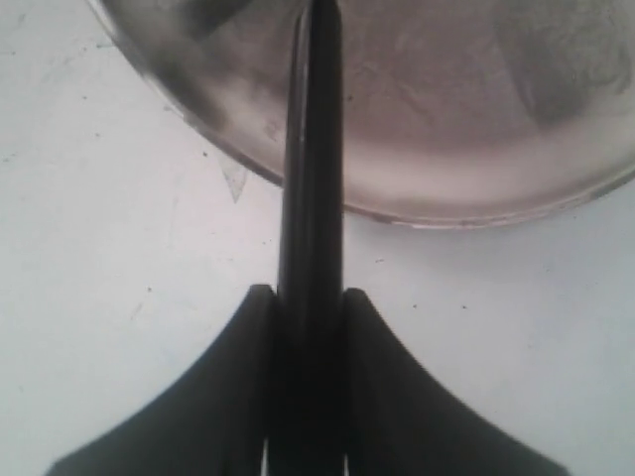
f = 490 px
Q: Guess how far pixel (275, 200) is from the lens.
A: About 18.8 centimetres.
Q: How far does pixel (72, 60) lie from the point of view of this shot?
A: About 17.9 centimetres.
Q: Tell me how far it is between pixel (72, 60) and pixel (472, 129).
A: About 14.6 centimetres.
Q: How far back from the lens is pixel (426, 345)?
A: About 19.7 centimetres.
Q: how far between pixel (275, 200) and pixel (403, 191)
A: About 5.0 centimetres.
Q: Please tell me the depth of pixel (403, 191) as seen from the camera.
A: About 17.0 centimetres.
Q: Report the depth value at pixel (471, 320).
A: About 19.8 centimetres.
